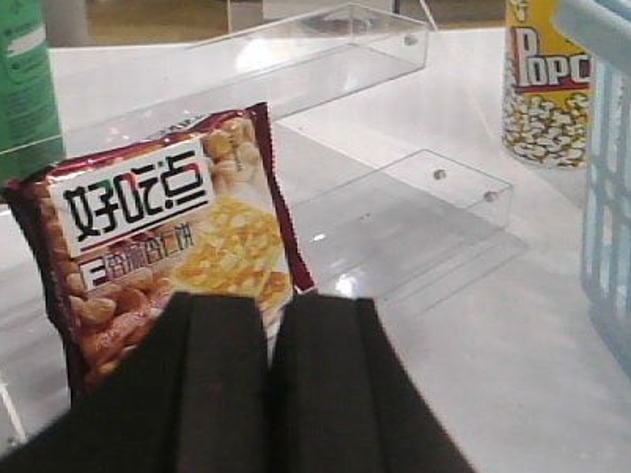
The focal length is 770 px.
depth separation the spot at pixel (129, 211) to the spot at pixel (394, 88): 0.412 m
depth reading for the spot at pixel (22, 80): 0.344 m
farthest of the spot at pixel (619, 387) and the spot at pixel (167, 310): The spot at pixel (619, 387)
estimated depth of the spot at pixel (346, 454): 0.080 m
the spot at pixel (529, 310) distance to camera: 0.464 m
